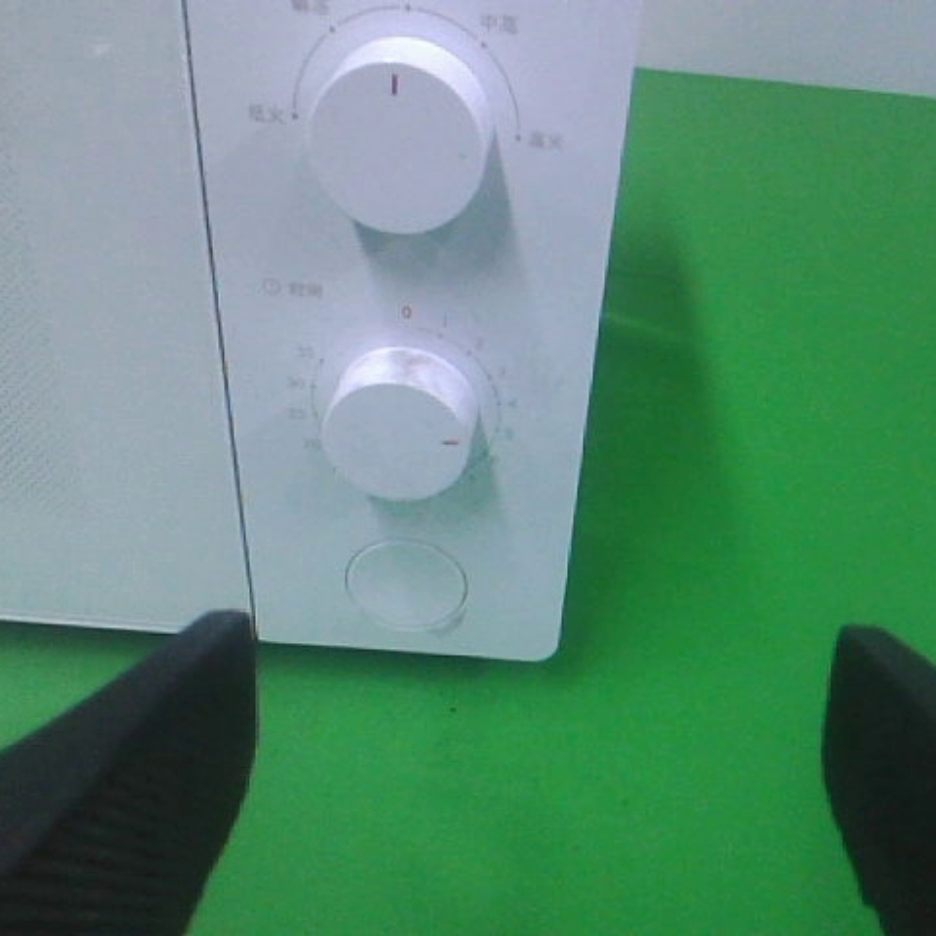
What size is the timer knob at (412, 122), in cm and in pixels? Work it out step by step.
Real span ≈ 3.9 cm
Opposite edges: (345, 212), (459, 60)
Span in pixels = √((459 − 345)² + (212 − 60)²) = 190 px
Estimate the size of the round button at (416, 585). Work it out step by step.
Real span ≈ 3.5 cm
Opposite edges: (348, 585), (467, 585)
Span in pixels = 467 − 348 = 119 px
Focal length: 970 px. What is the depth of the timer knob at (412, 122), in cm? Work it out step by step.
Distance from the camera = focal length × real span ÷ span in pixels = 970 × 3.9 ÷ 190 = 19.9 cm
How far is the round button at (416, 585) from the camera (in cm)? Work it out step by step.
Distance from the camera = focal length × real span ÷ span in pixels = 970 × 3.5 ÷ 119 = 28.5 cm
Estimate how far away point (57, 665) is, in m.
0.304
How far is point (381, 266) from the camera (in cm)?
23.1
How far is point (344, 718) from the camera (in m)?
0.298
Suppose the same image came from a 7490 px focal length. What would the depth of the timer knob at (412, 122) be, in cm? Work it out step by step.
Distance from the camera = focal length × real span ÷ span in pixels = 7490 × 3.9 ÷ 190 = 153.7 cm
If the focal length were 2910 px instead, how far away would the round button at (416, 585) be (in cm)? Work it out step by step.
Distance from the camera = focal length × real span ÷ span in pixels = 2910 × 3.5 ÷ 119 = 85.6 cm
